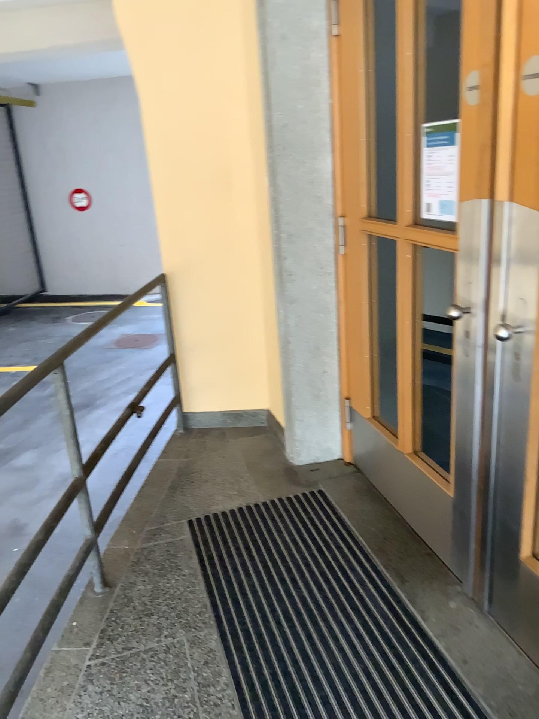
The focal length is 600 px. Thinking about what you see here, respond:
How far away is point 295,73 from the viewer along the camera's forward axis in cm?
242

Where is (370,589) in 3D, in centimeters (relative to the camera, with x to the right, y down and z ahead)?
(36, 85, 212)

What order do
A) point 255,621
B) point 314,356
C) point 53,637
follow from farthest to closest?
point 314,356 > point 255,621 > point 53,637

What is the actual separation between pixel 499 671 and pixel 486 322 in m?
1.03

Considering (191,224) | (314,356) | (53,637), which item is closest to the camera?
(53,637)

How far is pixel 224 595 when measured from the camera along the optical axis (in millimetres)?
2154

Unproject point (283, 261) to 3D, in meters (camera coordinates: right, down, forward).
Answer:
(0.07, -0.42, 2.76)

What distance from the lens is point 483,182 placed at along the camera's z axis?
165cm

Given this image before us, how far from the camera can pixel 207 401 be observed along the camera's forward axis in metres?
3.54

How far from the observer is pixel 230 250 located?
3229mm

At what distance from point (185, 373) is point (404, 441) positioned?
154cm

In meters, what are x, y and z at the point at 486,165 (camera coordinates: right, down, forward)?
(0.59, -0.51, 1.63)

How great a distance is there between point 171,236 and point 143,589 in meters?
1.79

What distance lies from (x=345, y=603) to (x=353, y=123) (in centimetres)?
181

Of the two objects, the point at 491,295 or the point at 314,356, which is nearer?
the point at 491,295

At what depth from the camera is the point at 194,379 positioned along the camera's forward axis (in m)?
3.50

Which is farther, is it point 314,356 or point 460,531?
point 314,356

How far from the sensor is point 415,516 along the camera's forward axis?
95.5 inches

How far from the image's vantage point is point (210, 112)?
9.88 feet

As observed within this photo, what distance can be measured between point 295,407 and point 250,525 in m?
0.65

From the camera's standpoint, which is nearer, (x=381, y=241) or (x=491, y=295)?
(x=491, y=295)

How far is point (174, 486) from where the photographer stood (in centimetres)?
295

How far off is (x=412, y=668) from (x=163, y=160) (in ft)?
8.32
